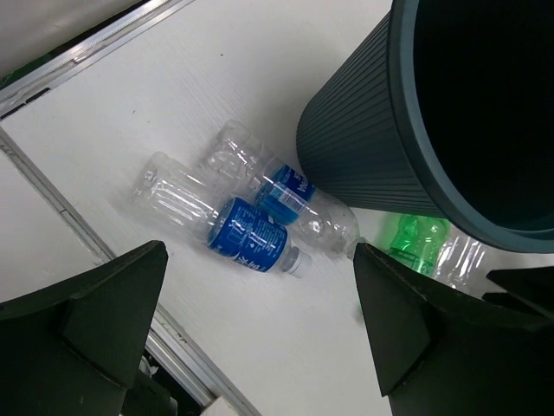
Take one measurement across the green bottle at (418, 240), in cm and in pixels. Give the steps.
Physical span ≈ 5.7 cm
Edges: (397, 232), (440, 249)
Apparent span = √((440 - 397)² + (249 - 232)²) = 46 px
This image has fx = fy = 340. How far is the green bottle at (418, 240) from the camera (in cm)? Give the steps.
Depth = focal length × physical span / apparent span = 340 × 5.7 / 46 = 42.1 cm
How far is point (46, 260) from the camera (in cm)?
34.7
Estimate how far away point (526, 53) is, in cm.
30.1
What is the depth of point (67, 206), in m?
0.356
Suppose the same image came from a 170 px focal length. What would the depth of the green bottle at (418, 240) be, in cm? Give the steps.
Depth = focal length × physical span / apparent span = 170 × 5.7 / 46 = 21.1 cm
